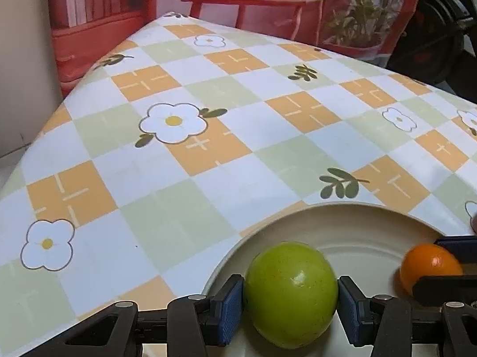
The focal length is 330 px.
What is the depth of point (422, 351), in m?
0.172
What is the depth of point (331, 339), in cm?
17.0
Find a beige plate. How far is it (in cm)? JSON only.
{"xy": [365, 242], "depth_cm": 20.9}
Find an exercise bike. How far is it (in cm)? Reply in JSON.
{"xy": [431, 55], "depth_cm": 122.2}
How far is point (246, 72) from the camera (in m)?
0.335
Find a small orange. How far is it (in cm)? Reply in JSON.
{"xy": [426, 258], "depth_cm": 18.3}
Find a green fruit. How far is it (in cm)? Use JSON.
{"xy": [291, 292], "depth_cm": 13.2}
